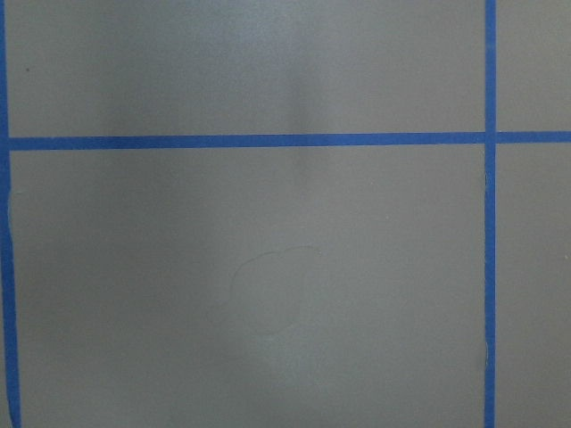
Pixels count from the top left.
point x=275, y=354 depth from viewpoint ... 35.9 cm
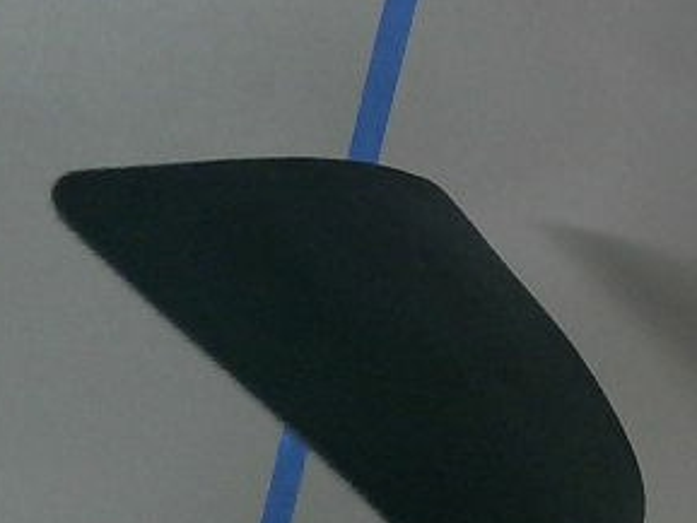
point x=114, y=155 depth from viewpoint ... 37.9 cm
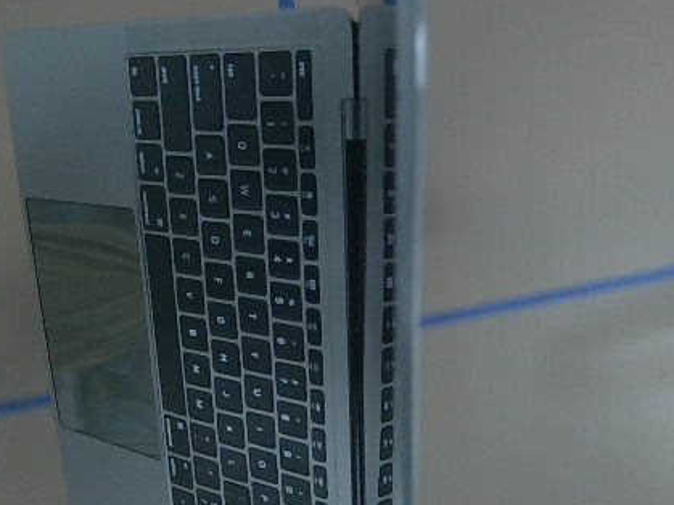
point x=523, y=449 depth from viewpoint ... 59.4 cm
